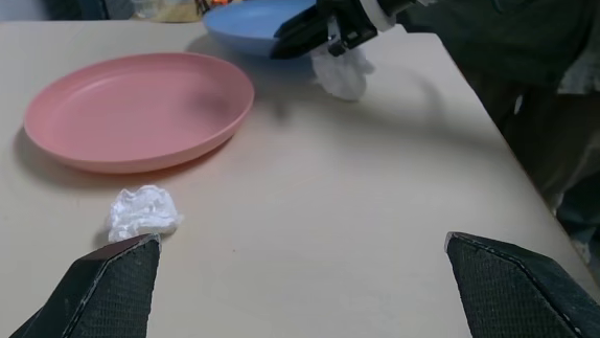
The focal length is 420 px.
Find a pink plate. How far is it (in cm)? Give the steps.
Pixel: (138, 113)
Opposite edges: (25, 127), (253, 99)
Apparent size = √((253 - 25)² + (127 - 99)²) = 230 px
True size ≈ 19.0 cm
Depth = focal length × true size / apparent size = 420 × 19.0 / 230 = 34.7 cm
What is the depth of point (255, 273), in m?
0.25
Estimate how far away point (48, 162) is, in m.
0.34
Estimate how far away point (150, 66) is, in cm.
44.0
